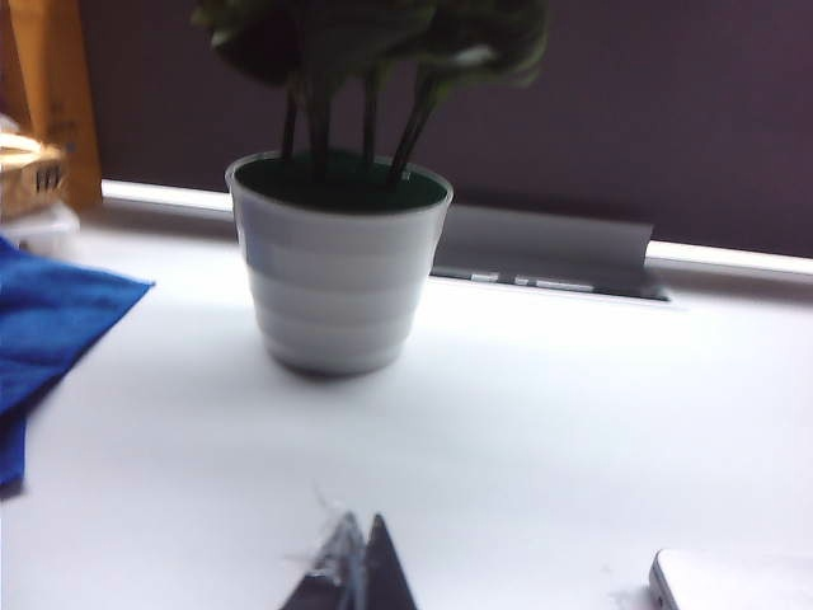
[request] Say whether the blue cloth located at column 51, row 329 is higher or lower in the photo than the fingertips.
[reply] The blue cloth located at column 51, row 329 is higher in the photo.
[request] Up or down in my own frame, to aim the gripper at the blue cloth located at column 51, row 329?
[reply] You'd move down.
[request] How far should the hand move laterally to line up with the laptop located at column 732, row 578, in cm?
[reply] 15.8 centimeters right, approximately.
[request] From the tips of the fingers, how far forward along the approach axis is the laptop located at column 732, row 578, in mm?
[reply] The laptop located at column 732, row 578 is 115 millimeters ahead.
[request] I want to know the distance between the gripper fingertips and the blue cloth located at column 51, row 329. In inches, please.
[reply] Approximately 16.5 inches.
